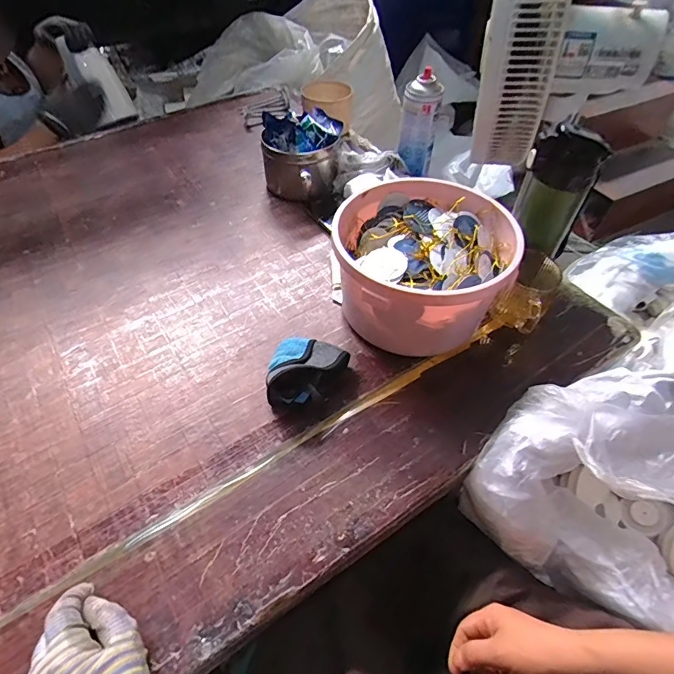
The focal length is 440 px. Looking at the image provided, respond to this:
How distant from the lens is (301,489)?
0.466 meters

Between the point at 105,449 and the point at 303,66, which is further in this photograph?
the point at 303,66

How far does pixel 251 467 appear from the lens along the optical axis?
1.580 ft

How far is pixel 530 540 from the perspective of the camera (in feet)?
1.535

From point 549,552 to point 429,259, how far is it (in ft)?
1.166

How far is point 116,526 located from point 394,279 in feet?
1.296

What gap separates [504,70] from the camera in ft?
1.964

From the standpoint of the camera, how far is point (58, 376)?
1.827ft

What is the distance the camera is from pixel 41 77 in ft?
4.213

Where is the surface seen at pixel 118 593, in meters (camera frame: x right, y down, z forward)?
(-0.200, 0.234, 0.408)

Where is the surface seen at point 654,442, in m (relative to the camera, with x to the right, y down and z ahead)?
(0.333, 0.111, 0.458)

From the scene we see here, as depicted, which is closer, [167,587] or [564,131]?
[167,587]

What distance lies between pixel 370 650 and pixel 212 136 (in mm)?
950

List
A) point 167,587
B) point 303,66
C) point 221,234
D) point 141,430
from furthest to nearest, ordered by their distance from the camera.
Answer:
point 303,66 > point 221,234 > point 141,430 > point 167,587

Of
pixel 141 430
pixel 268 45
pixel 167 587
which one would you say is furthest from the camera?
pixel 268 45

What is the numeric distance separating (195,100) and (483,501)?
162.7 centimetres

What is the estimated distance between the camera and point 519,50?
59.1 centimetres

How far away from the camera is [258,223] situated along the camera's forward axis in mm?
758

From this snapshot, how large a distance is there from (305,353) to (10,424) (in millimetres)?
350

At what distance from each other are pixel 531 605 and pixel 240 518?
0.325m

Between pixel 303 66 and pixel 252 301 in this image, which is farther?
pixel 303 66

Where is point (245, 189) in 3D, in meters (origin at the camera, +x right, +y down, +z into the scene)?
(-0.173, -0.278, 0.830)

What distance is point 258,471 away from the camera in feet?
1.571
